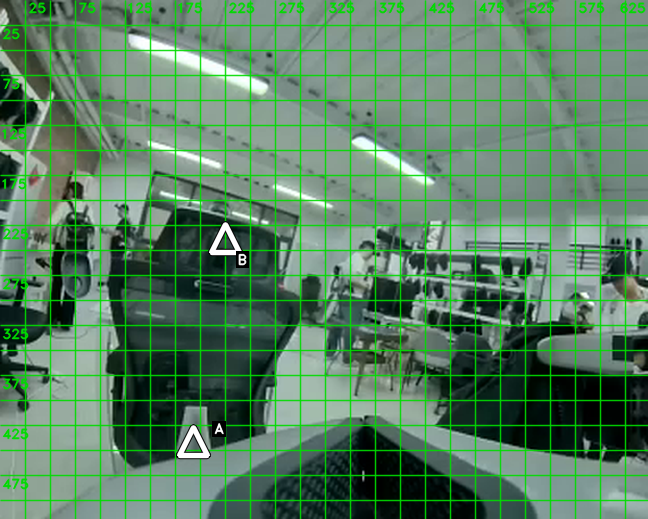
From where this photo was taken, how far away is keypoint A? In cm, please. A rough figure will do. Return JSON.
{"answer_cm": 67}

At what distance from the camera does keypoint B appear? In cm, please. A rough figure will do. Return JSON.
{"answer_cm": 64}

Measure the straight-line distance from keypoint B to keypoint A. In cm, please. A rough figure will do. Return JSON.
{"answer_cm": 59}

